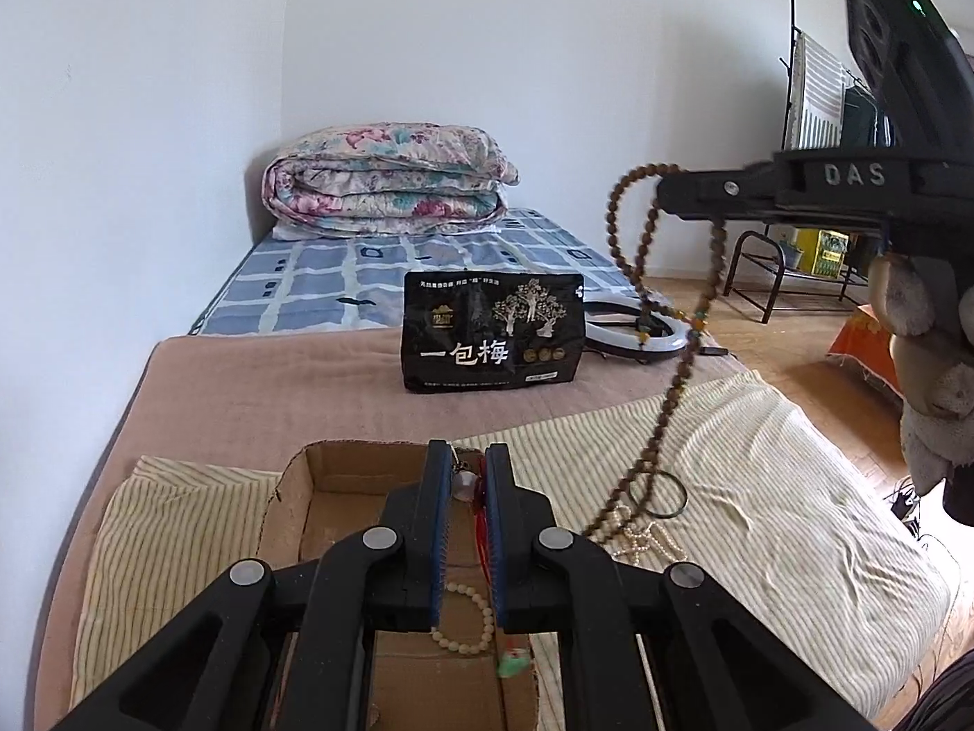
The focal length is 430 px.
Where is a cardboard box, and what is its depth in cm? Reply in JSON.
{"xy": [441, 709], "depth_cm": 21.2}
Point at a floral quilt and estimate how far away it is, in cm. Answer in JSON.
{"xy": [372, 179], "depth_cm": 112.5}
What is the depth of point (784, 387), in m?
1.22
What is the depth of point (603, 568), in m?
0.07
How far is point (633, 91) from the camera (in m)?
1.57
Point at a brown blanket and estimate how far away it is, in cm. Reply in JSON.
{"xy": [229, 401], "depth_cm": 48.1}
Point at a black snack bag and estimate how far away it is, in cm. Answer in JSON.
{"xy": [476, 330], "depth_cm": 53.0}
